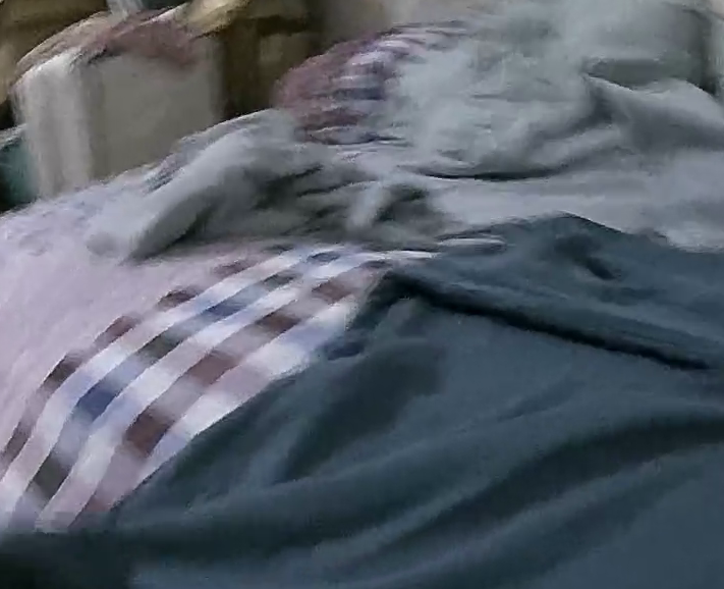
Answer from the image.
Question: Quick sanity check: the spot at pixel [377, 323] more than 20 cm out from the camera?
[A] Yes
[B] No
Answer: A

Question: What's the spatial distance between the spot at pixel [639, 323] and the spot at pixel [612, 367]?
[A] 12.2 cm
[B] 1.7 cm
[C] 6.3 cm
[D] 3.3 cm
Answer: D

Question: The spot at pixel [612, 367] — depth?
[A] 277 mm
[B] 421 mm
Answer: A

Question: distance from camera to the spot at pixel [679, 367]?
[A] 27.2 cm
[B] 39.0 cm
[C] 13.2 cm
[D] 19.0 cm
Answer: A

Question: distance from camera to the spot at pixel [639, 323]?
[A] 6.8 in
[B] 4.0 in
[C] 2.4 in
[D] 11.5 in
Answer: D

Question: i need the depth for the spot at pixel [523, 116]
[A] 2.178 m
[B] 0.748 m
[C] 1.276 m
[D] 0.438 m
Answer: B

